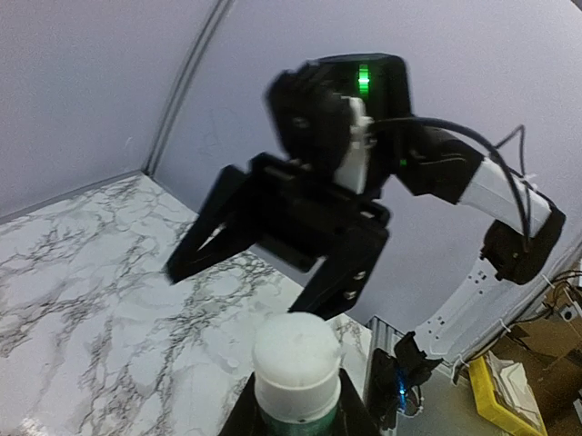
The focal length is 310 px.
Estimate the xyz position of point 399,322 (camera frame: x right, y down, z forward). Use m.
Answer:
(0.269, 0.256, 0.746)

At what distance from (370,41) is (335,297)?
572 mm

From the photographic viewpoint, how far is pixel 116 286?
43.4 centimetres

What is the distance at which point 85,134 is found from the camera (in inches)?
19.83

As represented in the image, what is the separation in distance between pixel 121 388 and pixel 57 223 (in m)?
0.331

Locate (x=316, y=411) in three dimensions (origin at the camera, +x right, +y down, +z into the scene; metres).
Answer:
(0.004, 0.038, 0.055)

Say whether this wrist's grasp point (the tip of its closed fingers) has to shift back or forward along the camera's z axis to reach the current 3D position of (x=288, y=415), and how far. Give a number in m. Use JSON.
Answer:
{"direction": "back", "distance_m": 0.038}

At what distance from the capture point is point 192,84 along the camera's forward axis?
68.3 cm

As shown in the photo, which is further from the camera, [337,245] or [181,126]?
[181,126]

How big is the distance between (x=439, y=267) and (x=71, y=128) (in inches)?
33.32

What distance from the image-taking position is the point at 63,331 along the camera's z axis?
32.1 cm

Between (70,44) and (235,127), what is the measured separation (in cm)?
41.8

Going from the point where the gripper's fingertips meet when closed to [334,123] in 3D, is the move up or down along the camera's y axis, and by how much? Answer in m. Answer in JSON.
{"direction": "up", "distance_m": 0.097}

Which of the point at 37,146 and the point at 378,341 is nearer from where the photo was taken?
the point at 37,146

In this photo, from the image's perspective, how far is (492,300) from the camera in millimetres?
397

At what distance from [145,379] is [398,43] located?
73.6 cm

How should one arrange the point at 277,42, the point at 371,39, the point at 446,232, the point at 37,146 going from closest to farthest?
the point at 37,146, the point at 371,39, the point at 277,42, the point at 446,232

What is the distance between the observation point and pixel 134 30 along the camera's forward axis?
0.448 m

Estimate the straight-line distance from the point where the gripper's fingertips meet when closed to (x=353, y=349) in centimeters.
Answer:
57.0

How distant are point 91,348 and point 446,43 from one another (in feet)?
2.671

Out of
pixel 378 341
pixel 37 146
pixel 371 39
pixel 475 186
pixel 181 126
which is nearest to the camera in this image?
pixel 475 186

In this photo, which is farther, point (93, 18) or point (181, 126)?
point (181, 126)

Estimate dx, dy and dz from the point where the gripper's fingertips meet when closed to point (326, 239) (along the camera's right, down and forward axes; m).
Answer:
(0.017, -0.044, 0.098)

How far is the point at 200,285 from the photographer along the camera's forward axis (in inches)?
21.28

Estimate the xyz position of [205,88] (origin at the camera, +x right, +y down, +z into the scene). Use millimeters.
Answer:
(-225, -332, 680)

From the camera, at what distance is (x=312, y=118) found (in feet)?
0.430

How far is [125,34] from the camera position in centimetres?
43.9
